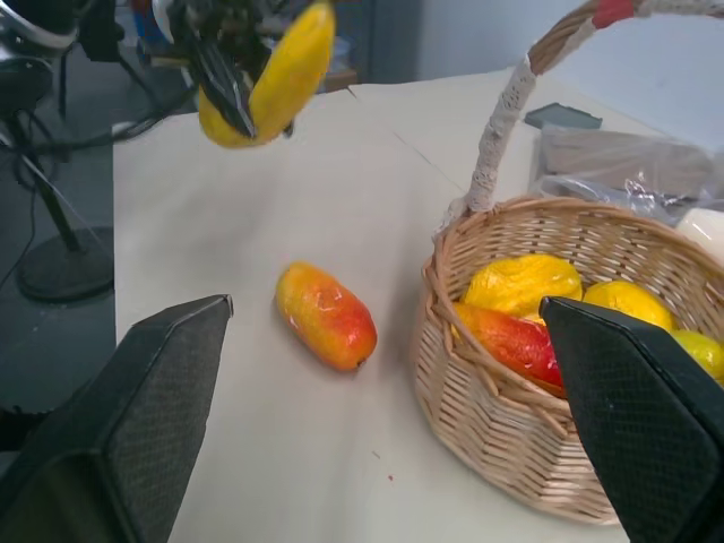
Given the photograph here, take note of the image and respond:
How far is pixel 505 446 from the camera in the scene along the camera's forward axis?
0.783 feet

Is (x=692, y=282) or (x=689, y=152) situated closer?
(x=692, y=282)

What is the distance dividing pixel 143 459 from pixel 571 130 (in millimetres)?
691

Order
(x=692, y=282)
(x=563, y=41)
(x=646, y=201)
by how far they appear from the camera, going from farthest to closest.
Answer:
(x=646, y=201), (x=692, y=282), (x=563, y=41)

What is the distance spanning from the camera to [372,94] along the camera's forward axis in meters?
0.769

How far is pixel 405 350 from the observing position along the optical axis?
0.346 meters

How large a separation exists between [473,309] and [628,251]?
0.129 m

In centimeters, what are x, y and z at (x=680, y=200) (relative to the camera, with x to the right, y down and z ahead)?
(35.1, -7.5, 48.1)

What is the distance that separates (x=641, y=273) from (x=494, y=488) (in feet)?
0.623

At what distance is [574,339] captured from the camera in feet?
0.287

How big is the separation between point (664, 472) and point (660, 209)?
0.509 meters

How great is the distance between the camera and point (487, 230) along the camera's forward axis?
324 mm

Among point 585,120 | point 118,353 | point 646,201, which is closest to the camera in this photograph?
point 118,353

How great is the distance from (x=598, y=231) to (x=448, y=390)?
0.178 metres

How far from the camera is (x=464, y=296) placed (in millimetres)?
326

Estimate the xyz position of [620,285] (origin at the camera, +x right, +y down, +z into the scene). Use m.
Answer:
(0.194, 0.012, 0.327)

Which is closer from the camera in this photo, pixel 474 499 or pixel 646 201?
pixel 474 499

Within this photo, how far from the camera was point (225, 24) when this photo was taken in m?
0.245

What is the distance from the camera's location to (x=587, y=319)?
0.083 meters

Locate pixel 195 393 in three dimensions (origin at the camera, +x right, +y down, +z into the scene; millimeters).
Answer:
(-29, 22, 79)

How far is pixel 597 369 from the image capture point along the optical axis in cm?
7.9

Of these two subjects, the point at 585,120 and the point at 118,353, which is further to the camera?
the point at 585,120

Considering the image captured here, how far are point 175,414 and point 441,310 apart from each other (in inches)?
7.72
